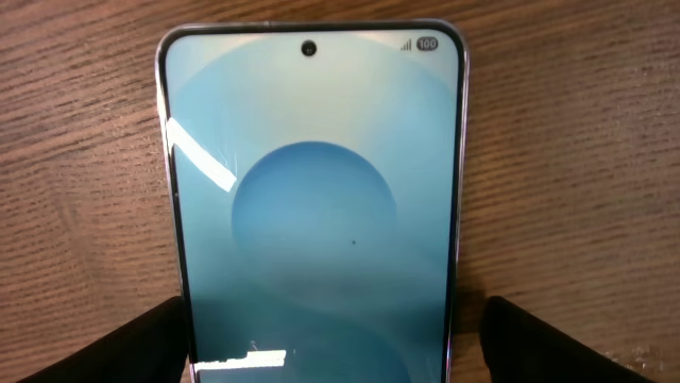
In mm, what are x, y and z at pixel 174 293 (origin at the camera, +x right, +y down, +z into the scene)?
(-48, 29, 99)

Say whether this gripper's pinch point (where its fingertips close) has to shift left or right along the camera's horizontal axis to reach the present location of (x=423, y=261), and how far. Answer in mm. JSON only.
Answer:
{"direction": "right", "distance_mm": 22}

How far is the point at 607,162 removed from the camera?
0.090 meters

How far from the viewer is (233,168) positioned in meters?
0.080

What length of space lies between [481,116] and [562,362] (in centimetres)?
5.7

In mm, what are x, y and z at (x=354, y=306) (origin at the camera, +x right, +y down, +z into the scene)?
(3, 29, 86)

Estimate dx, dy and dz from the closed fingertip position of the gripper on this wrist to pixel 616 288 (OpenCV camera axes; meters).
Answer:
(0.080, -0.006, 0.002)

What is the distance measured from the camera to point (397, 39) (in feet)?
0.252

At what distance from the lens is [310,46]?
3.05 inches

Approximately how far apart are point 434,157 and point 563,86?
0.131ft

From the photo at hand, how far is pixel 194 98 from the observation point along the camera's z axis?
0.258ft

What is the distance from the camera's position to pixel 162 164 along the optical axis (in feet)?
0.299

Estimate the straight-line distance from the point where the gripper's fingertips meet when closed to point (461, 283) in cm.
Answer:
3.6

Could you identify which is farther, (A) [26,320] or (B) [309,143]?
(A) [26,320]

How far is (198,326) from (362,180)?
0.056 meters

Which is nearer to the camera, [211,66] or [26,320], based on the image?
[211,66]

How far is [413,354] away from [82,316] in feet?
0.316

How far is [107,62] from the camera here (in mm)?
86

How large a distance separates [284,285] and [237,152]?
3.4 centimetres

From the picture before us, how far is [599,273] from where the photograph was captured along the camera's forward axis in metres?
0.096

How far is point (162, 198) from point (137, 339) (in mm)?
38

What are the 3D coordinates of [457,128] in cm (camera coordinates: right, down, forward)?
(2.7, -1.5, 8.1)

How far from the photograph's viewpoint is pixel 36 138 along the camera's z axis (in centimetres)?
9.1

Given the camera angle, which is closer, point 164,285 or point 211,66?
point 211,66
